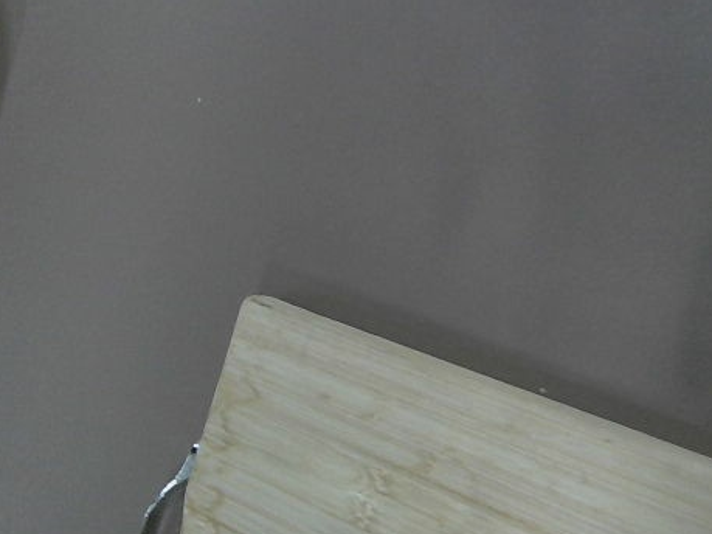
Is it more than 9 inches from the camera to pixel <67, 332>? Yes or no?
yes
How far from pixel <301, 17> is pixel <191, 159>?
approx. 3.0 inches
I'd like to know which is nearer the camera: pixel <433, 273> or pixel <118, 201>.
pixel <433, 273>
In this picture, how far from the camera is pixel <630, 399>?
approx. 9.3 inches
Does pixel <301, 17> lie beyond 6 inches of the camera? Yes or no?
yes
